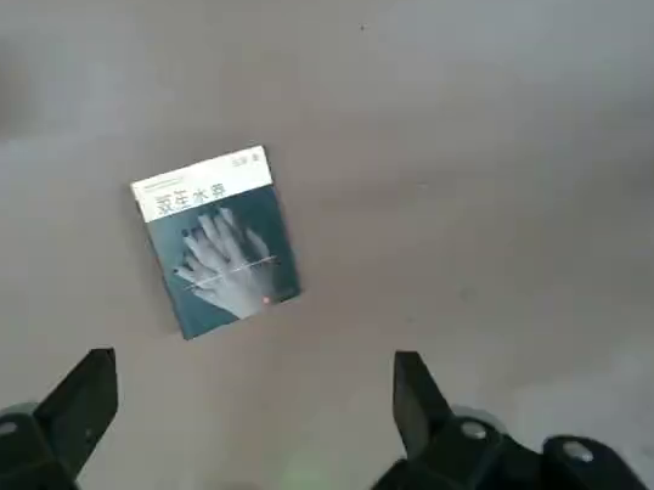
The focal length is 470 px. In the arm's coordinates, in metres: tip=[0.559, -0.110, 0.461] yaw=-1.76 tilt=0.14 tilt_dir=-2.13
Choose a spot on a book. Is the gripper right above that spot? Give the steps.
Book: at (212, 215)
Going straight down, the gripper lands at: (236, 183)
Offset right in the image: about -0.030 m
Offset up in the image: about -0.038 m
Image right, in the arm's axes = (cos(yaw), sin(yaw)) = (cos(-1.76), sin(-1.76)) = (-0.188, -0.982)
Image up, in the arm's axes = (-sin(yaw), cos(yaw)) = (0.982, -0.188)
Move = offset right * image right + offset up * image up = -0.030 * (-0.188, -0.982) + (-0.038) * (0.982, -0.188) = (-0.032, 0.037) m
New position = tip + move = (0.559, -0.110) + (-0.032, 0.037) = (0.527, -0.073) m
Length of the move = sqrt((-0.032)^2 + 0.037^2) = 0.049 m
Lined up (within 0.02 m)? 0.049 >= 0.02, so no
